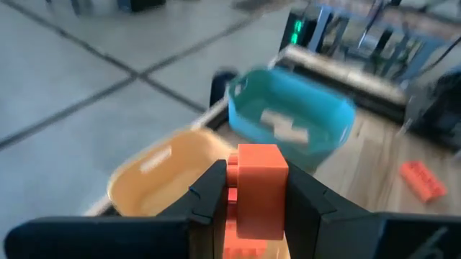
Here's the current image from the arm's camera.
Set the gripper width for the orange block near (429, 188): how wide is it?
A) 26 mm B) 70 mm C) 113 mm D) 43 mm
D) 43 mm
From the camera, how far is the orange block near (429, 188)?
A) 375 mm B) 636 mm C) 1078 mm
A) 375 mm
